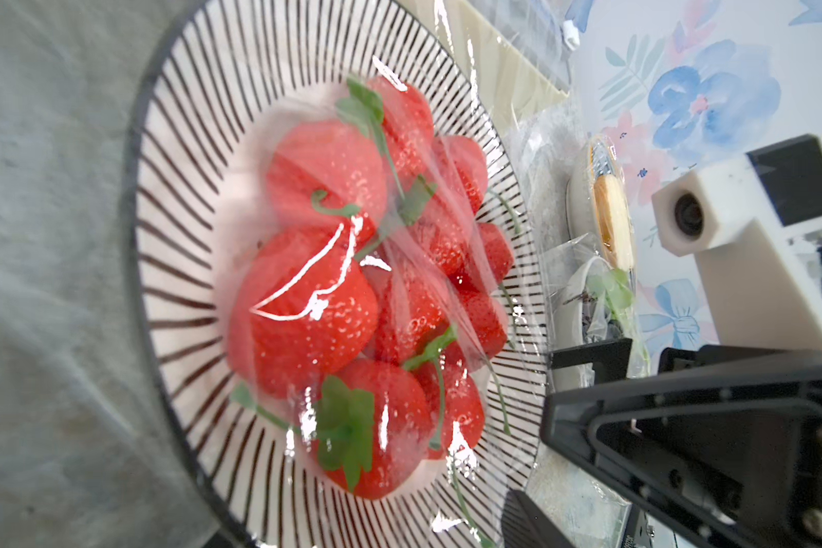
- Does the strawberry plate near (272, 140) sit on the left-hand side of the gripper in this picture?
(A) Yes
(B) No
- (A) Yes
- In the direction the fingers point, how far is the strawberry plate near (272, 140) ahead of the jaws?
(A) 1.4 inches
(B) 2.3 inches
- (B) 2.3 inches
